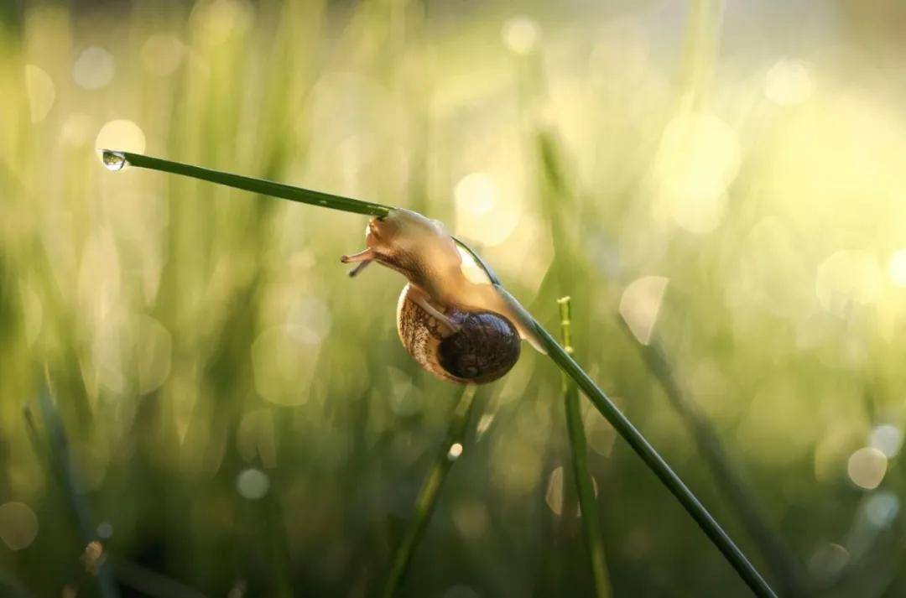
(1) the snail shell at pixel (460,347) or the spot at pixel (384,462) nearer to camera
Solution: snail shell at pixel (460,347)
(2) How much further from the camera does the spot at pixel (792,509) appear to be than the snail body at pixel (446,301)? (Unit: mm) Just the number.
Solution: 37
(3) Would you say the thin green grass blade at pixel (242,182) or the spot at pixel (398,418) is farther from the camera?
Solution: spot at pixel (398,418)
